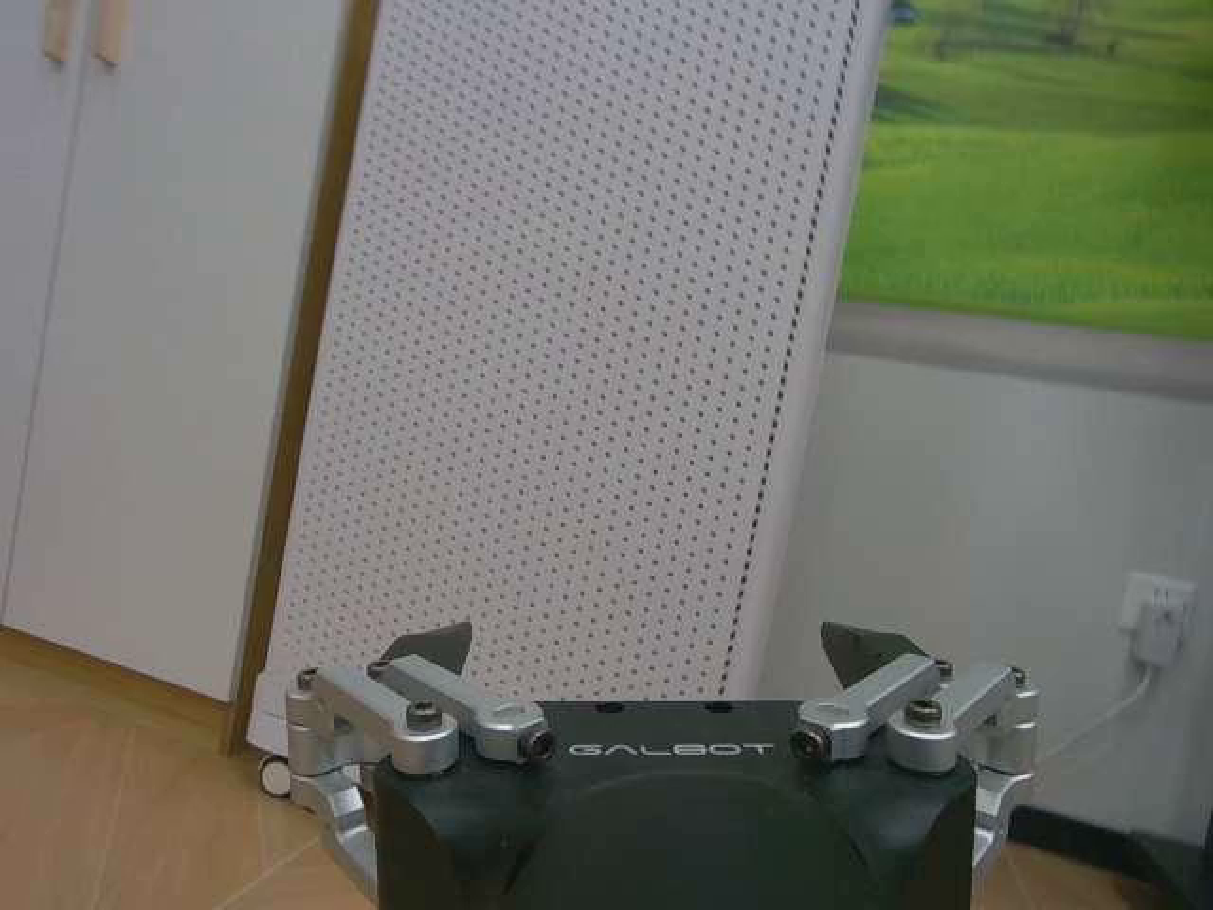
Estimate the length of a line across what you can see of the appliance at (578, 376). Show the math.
Real size ≈ 54.1 cm
Edges: (325, 331), (805, 417)
Size in the image = √((805 - 325)² + (417 - 331)²) = 488 px
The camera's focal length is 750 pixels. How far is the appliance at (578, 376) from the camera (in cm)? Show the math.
Depth = focal length × real size / size in the image = 750 × 54.1 / 488 = 83.1 cm
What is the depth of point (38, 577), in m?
1.010
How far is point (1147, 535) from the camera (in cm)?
106.5
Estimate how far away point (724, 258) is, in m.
0.725
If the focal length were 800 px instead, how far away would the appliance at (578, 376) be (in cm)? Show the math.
Depth = focal length × real size / size in the image = 800 × 54.1 / 488 = 88.7 cm
